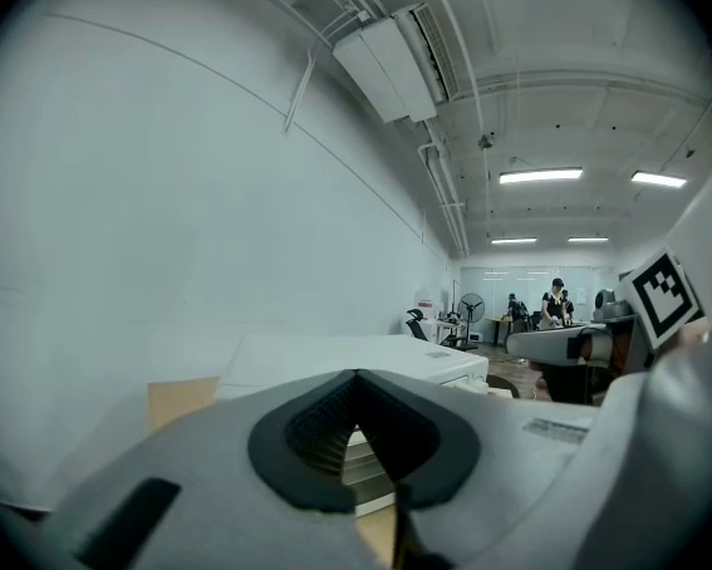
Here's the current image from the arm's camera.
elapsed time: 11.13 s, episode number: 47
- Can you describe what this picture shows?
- A wide-angle view past a gripper with black fingers shows a white appliance-like object beside a pale wall, with people working at the far end of a large room.
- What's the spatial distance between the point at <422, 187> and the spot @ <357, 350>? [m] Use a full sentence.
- Measured point to point, the point at <422, 187> and the spot @ <357, 350> are 3.51 metres apart.
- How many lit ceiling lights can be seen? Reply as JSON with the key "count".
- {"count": 4}
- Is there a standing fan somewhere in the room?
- Yes, in the background.
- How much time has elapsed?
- The elapsed time is 11.13 s.
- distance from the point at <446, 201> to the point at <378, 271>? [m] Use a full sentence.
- As the crow flies, the point at <446, 201> to the point at <378, 271> is 1.92 metres.
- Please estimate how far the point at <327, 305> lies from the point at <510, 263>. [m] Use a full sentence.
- The segment joining the point at <327, 305> and the point at <510, 263> has a length of 5.97 metres.
